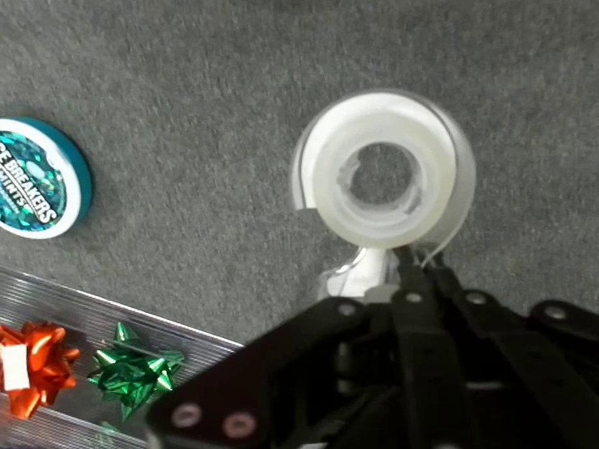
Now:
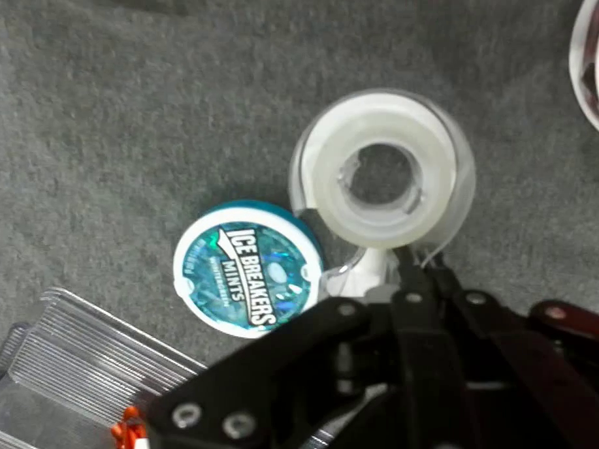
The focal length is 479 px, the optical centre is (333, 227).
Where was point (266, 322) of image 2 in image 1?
[51, 219]
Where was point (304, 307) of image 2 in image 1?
[66, 189]
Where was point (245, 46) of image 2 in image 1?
out of view
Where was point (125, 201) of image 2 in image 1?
out of view
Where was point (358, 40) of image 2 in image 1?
out of view
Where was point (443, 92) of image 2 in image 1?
out of view
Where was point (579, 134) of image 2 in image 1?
out of view
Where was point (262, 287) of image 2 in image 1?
[31, 182]
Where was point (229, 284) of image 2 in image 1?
[9, 191]
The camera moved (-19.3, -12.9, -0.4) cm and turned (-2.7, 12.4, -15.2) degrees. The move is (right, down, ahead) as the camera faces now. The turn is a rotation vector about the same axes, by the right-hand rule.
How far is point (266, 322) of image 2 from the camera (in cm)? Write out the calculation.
Match in image 1: (51, 219)
Lens distortion: small
With the camera's turn undone = (51, 219) rotated by (2.7, -12.4, 15.2) degrees = (-95, 91)
Disparity in x = -95 − 266 = -361 px
Pixels from centre = -95 − 333 = -428 px
Depth = (focal length × move right − pixels from centre × move ahead) ÷ disparity = (479 × (-19.3) − (-428) × (-0.4)) ÷ (-361) = (-9244.7 − 171.2) ÷ (-361) = -9415.9 ÷ (-361) = 26.1 cm
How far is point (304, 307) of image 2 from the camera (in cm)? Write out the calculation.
Match in image 1: (66, 189)
Lens distortion: small
With the camera's turn undone = (66, 189) rotated by (2.7, -12.4, 15.2) degrees = (-66, 62)
Disparity in x = -66 − 304 = -370 px
Pixels from centre = -66 − 333 = -399 px
Depth = (focal length × move right − pixels from centre × move ahead) ÷ disparity = (479 × (-19.3) − (-399) × (-0.4)) ÷ (-370) = (-9244.7 − 159.6) ÷ (-370) = -9404.3 ÷ (-370) = 25.4 cm
